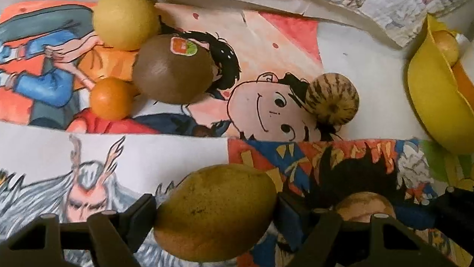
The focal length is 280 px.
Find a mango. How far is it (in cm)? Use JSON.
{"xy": [214, 212], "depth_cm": 12.4}
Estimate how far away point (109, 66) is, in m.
0.235
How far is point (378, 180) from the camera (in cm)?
25.3
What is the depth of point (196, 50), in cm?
21.0
